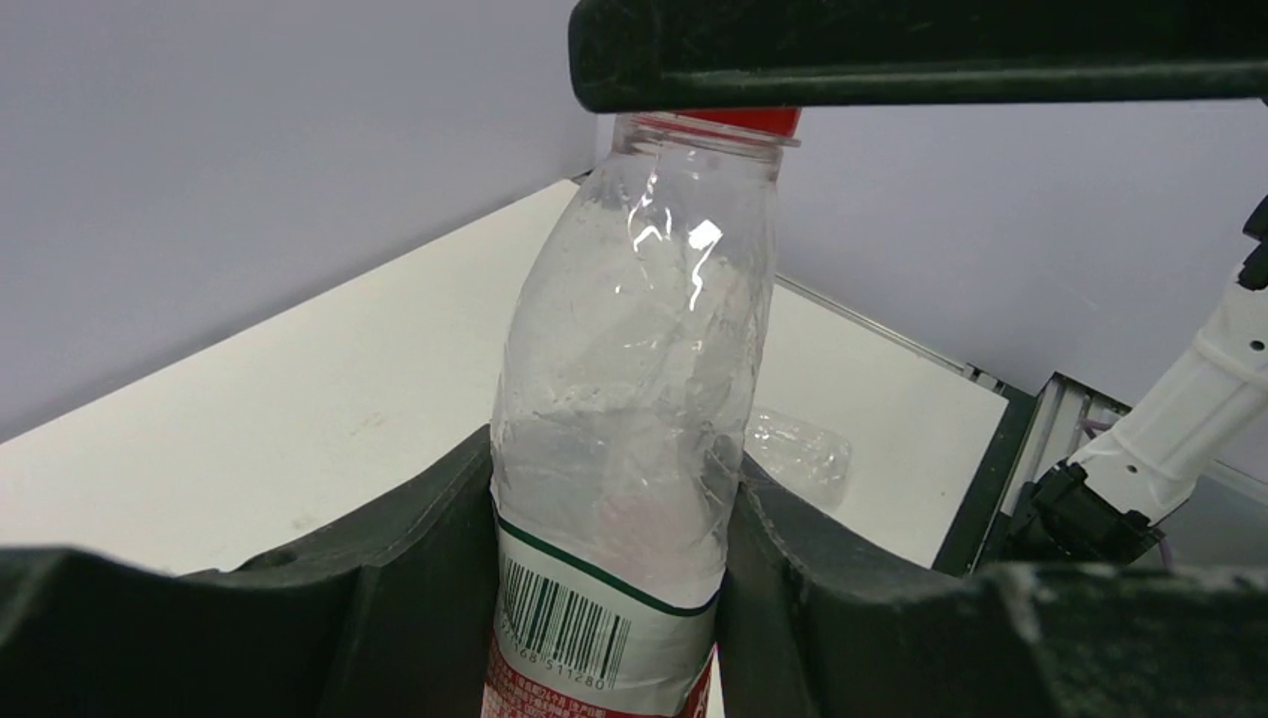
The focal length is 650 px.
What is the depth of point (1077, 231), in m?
0.691
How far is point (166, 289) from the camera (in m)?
0.626
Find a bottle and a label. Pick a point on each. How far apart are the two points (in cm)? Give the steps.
Bottle: at (622, 407), depth ~ 10.1 cm
Label: at (600, 651), depth ~ 10.4 cm
Difference across the image ~ 4.0 cm
Depth difference = 10.4 - 10.1 = 0.3 cm
Total distance = sqrt(difference across the image**2 + depth difference**2) = sqrt(4.0**2 + 0.3**2) = 4.0 cm
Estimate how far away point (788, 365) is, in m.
0.760
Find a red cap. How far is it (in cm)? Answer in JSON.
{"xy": [737, 118], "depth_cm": 9.1}
